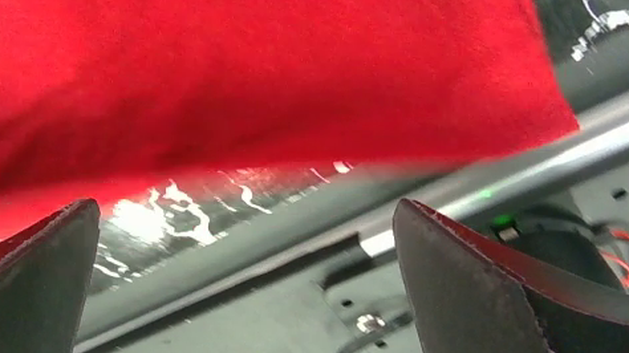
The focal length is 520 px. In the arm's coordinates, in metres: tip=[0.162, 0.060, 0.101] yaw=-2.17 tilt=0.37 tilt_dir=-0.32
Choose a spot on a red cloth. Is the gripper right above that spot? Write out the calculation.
Red cloth: pixel (67, 8)
Going straight down, the gripper lands at: (268, 90)
Offset right in the picture ≈ -0.085 m
Offset up in the picture ≈ 0.034 m
Picture right, in the arm's axes = (cos(yaw), sin(yaw)) = (cos(-2.17), sin(-2.17)) = (-0.564, -0.826)
Picture up, in the arm's axes = (-sin(yaw), cos(yaw)) = (0.826, -0.564)
Move = offset right · picture right + offset up · picture up = -0.085 · (-0.564, -0.826) + 0.034 · (0.826, -0.564) = (0.076, 0.051) m
New position = tip + move = (0.162, 0.060) + (0.076, 0.051) = (0.238, 0.111) m
Distance to move = √(0.076² + 0.051²) = 0.092 m
Lined up (within 0.02 m)? 0.092 ≥ 0.02, so no
